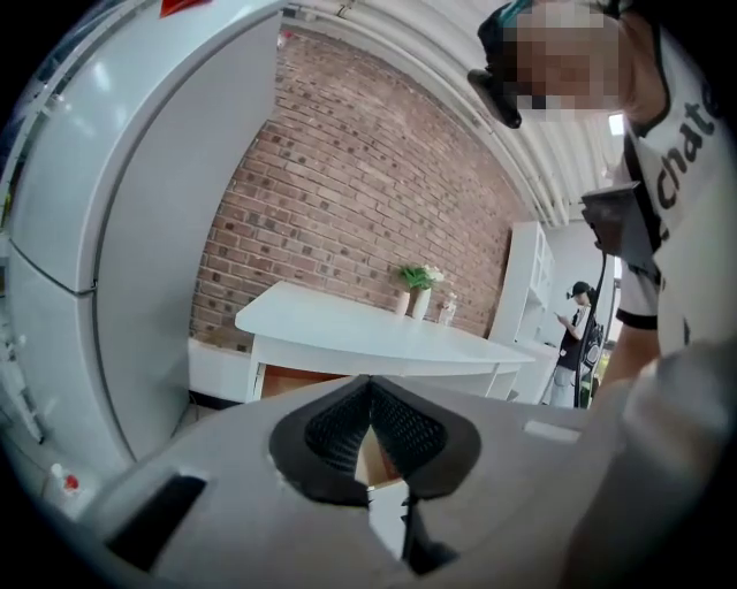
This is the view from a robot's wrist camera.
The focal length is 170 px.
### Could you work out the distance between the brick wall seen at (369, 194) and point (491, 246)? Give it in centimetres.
124.6 cm

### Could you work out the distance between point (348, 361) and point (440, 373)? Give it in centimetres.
29.7 cm

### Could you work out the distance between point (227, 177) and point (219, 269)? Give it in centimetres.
39.1 cm

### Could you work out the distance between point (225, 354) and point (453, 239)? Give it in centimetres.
152.6 cm

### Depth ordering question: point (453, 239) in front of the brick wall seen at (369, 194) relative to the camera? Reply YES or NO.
NO

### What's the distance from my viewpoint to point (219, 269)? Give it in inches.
24.5 in

